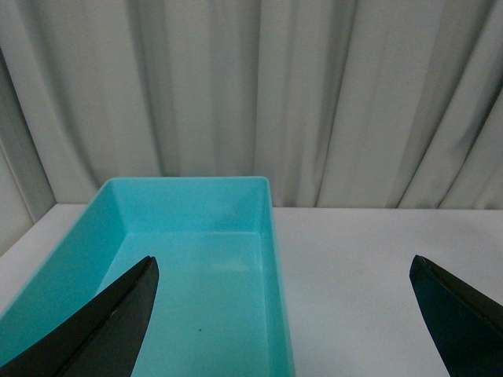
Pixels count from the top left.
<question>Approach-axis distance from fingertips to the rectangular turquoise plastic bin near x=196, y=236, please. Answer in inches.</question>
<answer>12.9 inches</answer>
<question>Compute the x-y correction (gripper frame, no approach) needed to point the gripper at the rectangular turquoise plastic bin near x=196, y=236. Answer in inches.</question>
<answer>3.8 inches left and 9.7 inches down</answer>
